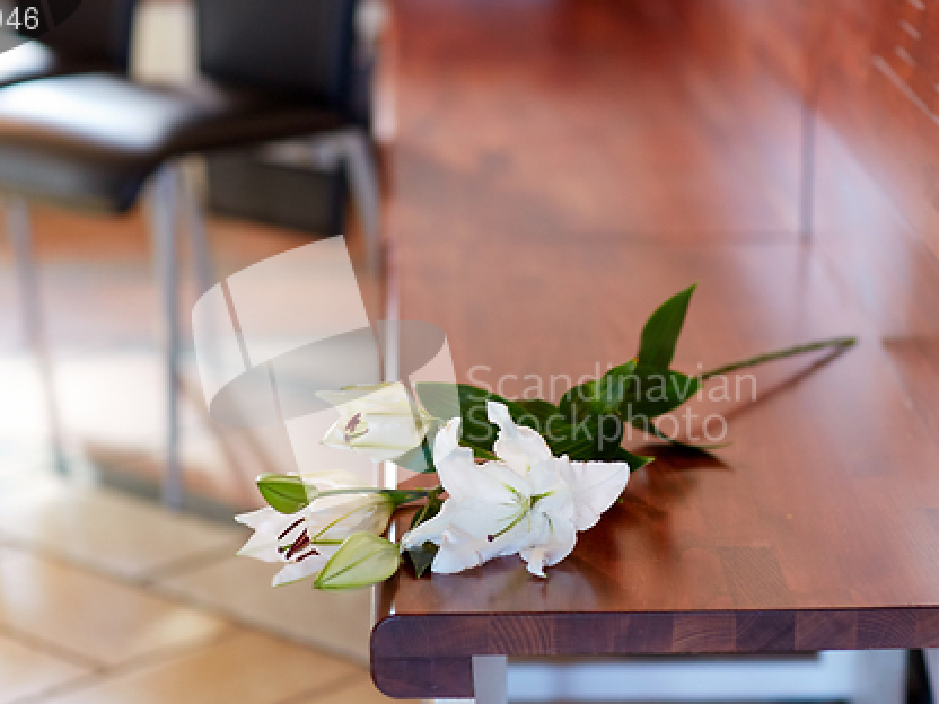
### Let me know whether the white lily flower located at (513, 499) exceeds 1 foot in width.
nope

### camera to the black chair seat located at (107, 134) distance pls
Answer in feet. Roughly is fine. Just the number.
8

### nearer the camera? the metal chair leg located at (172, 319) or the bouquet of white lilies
bouquet of white lilies

